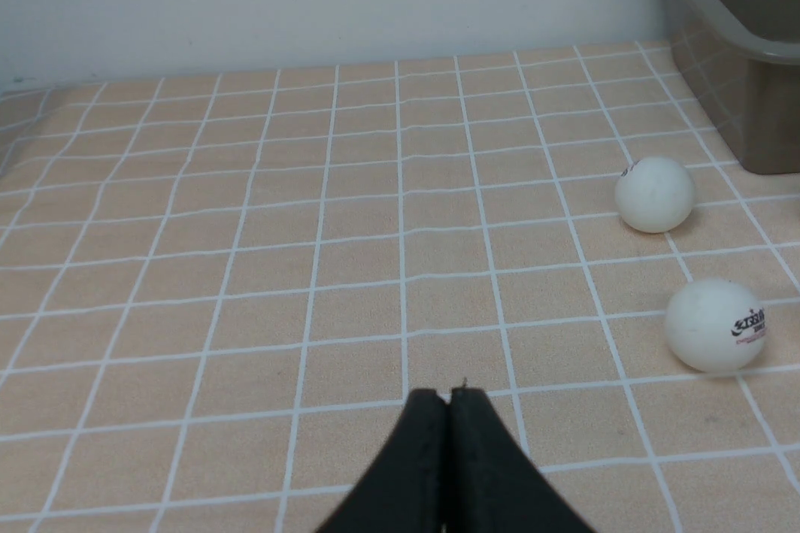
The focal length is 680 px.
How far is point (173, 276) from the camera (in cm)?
37.2
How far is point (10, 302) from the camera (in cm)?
36.6
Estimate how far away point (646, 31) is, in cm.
55.2
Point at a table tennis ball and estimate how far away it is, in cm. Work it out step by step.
Pixel: (716, 312)
Edge pixels: (715, 278), (715, 371)
Size in pixels = 371 - 278 = 93 px
Physical size: about 3.8 cm
Depth = focal length * physical size / size in pixels = 680 * 3.8 / 93 = 27.8 cm
